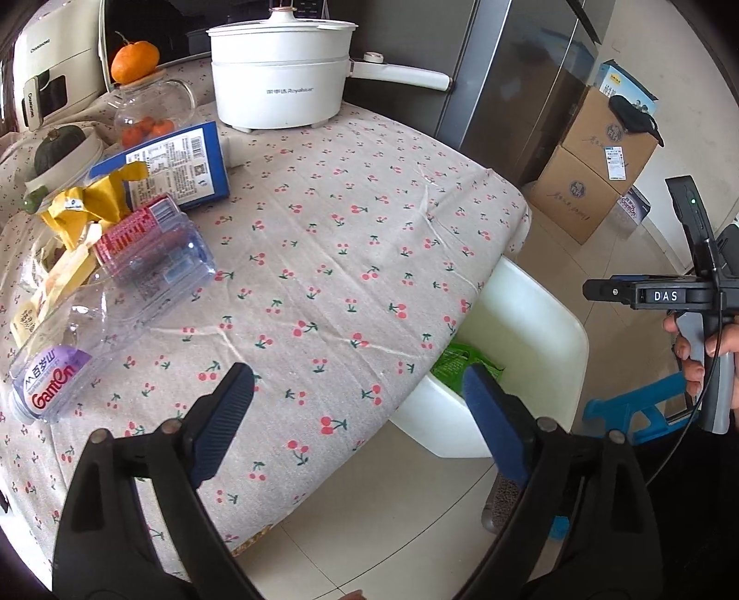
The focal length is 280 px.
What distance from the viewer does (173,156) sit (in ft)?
0.74

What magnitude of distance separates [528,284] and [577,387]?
159mm

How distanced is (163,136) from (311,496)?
54.0 centimetres

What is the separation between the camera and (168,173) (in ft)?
0.75

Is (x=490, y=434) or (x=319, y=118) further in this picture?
(x=319, y=118)

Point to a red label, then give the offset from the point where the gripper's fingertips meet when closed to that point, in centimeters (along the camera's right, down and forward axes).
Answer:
(129, 234), offset (-18.6, -8.1, 4.3)

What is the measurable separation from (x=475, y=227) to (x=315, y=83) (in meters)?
0.29

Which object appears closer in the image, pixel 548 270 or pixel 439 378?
pixel 439 378

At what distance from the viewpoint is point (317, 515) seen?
352mm

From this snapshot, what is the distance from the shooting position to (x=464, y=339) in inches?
19.17

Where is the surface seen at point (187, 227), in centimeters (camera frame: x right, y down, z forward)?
(-13.7, -5.1, 19.5)

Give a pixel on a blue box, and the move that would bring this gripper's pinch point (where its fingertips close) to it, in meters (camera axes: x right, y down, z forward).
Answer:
[176,162], offset (-0.188, -0.168, 0.099)

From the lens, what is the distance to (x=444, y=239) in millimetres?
283

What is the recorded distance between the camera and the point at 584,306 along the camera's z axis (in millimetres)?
720

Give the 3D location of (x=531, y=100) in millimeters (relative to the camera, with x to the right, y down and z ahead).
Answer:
(464, -507, 524)

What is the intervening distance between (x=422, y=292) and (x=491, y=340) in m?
0.28

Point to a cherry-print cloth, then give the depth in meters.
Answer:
[351, 259], 0.252 meters

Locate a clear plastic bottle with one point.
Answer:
[60, 369]

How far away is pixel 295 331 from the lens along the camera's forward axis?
203 mm

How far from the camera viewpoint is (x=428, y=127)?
1.827 feet

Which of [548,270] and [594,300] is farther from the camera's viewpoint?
[548,270]
